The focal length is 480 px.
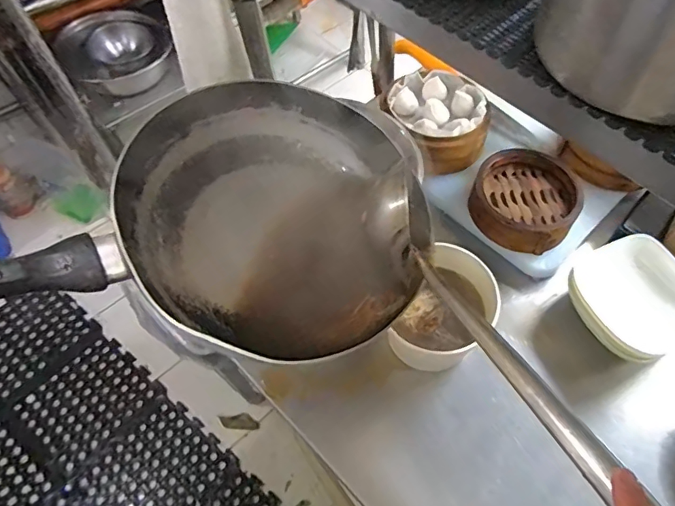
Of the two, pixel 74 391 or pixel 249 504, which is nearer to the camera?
pixel 249 504

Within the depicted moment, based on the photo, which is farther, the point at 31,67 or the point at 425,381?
the point at 31,67

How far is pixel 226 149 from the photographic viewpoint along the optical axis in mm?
529

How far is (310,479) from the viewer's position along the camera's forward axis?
4.324 feet

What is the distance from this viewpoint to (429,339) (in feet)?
1.787

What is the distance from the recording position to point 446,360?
581mm

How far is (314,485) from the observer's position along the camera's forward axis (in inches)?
51.58

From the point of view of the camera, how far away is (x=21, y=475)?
1.387m

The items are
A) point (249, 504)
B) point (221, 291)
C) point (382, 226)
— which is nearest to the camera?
point (382, 226)

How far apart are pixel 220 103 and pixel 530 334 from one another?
1.533 ft

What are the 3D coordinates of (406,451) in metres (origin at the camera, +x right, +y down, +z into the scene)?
(0.085, 0.237, 0.576)

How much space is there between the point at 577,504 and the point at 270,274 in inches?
16.28

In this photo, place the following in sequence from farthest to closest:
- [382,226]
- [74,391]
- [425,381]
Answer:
[74,391] → [425,381] → [382,226]

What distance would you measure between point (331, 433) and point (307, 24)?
2.146 m

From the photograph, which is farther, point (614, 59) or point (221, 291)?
point (221, 291)

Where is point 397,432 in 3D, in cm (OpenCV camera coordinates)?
(7.5, 21.8, 58.7)

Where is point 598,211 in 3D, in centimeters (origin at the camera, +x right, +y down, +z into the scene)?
(38.1, -6.0, 65.7)

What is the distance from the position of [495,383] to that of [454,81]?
0.453 metres

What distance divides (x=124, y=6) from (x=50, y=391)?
3.903ft

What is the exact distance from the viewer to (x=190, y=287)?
0.490 metres

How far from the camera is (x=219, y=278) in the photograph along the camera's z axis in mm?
506

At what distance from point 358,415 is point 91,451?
107.9cm

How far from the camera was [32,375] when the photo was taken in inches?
60.58
